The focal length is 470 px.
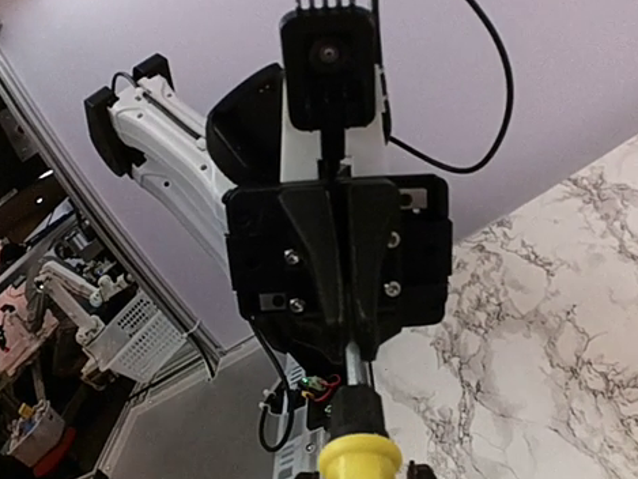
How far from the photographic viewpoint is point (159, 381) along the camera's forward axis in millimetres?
901

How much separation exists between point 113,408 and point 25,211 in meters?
2.090

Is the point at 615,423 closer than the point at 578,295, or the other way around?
the point at 615,423

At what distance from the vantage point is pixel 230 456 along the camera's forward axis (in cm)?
53.5

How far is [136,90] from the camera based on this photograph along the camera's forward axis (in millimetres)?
414

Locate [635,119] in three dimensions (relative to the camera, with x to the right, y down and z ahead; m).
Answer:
(0.528, -0.207, 0.646)

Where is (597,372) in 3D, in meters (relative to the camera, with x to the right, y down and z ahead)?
(0.225, 0.107, 0.323)

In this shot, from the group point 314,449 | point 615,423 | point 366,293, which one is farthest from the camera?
point 314,449

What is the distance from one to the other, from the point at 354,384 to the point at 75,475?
8.340 feet

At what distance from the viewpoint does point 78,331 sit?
4.027ft

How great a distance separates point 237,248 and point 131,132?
28.2 cm

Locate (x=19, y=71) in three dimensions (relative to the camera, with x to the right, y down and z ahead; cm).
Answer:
(-50.4, -28.0, 64.5)

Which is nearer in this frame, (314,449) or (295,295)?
(295,295)

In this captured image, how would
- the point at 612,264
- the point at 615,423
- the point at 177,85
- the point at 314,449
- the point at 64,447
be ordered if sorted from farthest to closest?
the point at 64,447
the point at 177,85
the point at 314,449
the point at 612,264
the point at 615,423

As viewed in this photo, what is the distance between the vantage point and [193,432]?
642 millimetres

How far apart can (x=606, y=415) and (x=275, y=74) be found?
1.079 feet

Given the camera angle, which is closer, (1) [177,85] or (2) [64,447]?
(1) [177,85]

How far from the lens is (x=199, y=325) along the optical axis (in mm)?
792

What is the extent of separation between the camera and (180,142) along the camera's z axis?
0.382 metres

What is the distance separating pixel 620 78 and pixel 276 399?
723 millimetres

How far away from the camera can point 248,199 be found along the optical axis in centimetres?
19.4

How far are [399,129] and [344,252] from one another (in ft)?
1.773

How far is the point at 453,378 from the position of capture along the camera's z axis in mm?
429
